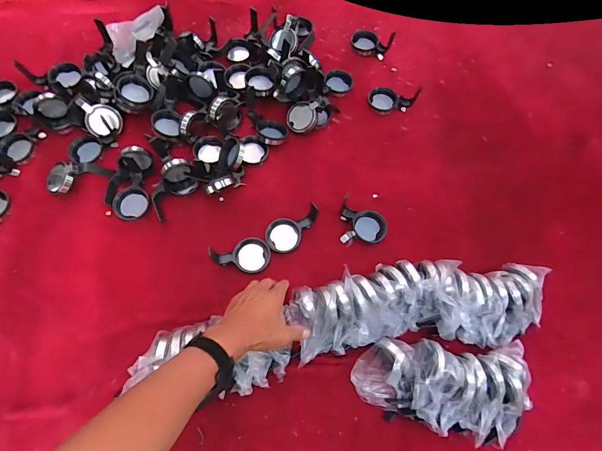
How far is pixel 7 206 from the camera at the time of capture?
0.69 metres

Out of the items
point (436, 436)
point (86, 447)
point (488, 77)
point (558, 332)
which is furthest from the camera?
point (488, 77)

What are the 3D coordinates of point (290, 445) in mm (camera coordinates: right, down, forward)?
(-18, 367, 590)

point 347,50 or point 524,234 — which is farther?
point 347,50

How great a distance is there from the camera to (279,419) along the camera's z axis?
602 millimetres

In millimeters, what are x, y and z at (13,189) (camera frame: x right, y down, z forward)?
(-574, -71, 705)

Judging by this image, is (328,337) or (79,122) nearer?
(328,337)

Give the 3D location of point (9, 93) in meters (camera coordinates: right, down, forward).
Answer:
(-0.644, -0.292, 0.783)

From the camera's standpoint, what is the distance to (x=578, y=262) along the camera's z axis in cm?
71.2

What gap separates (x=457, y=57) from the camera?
0.89 meters

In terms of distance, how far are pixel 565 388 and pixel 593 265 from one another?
0.827ft

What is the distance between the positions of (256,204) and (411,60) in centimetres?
53.7

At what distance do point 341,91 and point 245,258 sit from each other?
0.46 m

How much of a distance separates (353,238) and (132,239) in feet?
1.44

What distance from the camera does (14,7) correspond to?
0.90m

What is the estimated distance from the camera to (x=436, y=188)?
0.76 m

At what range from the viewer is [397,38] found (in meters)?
0.90

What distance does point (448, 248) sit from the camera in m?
0.70

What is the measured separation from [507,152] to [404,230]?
30.8cm

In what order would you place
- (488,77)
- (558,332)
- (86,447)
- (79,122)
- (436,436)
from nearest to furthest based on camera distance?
(86,447) → (436,436) → (558,332) → (79,122) → (488,77)

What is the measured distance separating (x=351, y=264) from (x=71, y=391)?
542 millimetres

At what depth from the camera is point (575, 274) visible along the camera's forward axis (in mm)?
700

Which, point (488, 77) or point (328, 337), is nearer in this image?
point (328, 337)
